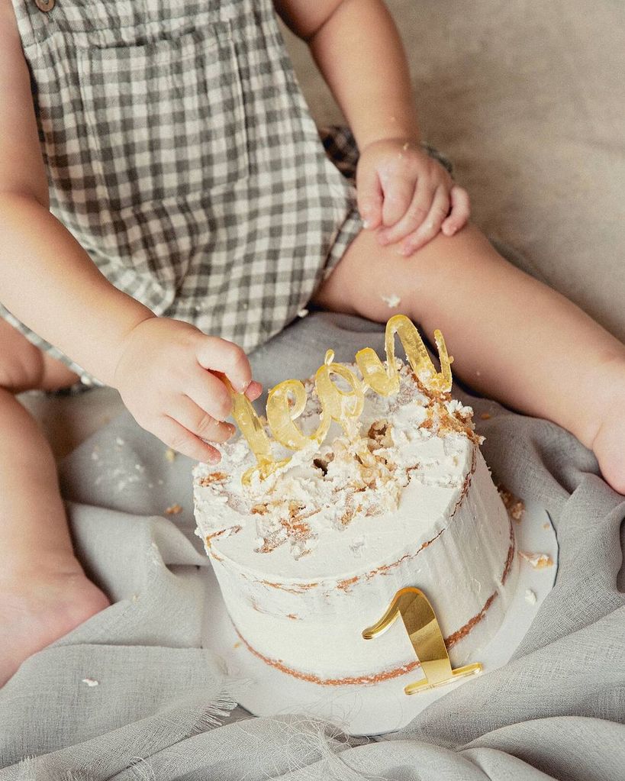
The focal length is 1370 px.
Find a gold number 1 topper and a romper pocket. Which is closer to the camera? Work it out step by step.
Gold number 1 topper: pixel (421, 639), depth ≈ 67.3 cm
Romper pocket: pixel (164, 115), depth ≈ 86.0 cm
Compare the depths: 67.3 < 86.0
Answer: gold number 1 topper
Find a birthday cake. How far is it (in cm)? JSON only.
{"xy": [356, 521], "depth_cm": 66.4}
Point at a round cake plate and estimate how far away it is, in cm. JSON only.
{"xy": [384, 693], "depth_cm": 69.3}
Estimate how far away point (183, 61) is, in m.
0.857
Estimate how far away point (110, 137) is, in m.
0.847
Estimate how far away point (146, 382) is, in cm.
67.2
